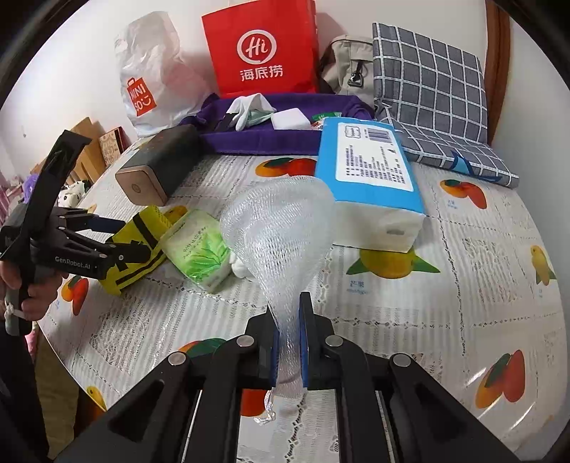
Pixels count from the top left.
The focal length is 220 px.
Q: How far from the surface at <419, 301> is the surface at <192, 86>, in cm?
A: 57.2
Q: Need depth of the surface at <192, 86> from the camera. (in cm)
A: 37.6
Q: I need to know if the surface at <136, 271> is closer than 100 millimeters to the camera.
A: No
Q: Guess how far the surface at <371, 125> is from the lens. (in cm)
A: 21.6
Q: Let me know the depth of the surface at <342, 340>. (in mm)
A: 77
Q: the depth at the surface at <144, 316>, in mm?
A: 163
